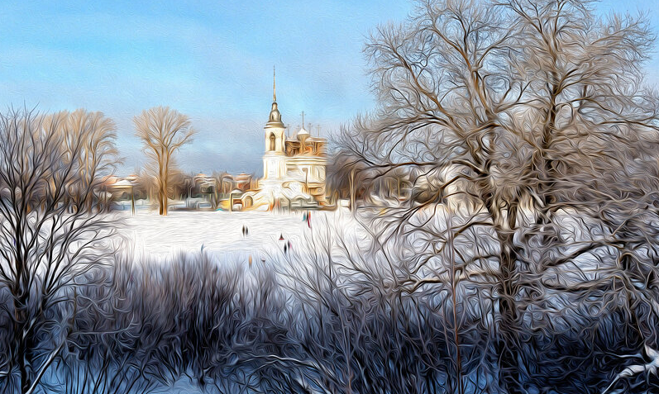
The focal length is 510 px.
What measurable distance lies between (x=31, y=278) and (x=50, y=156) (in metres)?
2.81

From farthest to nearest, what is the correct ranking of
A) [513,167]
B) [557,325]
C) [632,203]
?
[557,325]
[513,167]
[632,203]

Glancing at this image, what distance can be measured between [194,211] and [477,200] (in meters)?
47.4

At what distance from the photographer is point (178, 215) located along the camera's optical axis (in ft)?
157

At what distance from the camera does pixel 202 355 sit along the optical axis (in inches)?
582

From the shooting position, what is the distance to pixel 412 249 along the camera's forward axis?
35.4 feet

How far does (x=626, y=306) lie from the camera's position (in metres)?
8.31

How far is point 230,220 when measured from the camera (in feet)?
134

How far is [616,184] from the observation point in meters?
8.79

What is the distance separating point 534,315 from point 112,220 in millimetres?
9726

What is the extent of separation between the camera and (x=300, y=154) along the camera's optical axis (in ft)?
218

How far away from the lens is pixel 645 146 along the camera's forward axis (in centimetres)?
975

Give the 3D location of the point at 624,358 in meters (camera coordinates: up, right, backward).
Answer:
(-2.83, 5.10, -9.41)

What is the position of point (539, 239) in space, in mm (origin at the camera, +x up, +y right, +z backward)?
(-823, 3952, -10124)

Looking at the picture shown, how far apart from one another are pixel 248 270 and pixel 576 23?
1335 cm

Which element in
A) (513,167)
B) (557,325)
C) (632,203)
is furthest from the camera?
(557,325)

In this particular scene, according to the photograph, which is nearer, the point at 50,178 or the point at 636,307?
the point at 636,307

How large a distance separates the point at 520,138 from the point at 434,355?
16.3ft

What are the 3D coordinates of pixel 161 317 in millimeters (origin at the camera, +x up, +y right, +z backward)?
(-3594, -5011, -14660)

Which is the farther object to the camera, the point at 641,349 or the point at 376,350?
the point at 376,350

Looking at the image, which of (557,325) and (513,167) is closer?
(513,167)

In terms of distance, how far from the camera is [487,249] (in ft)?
36.8

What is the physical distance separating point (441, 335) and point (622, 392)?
13.6 feet
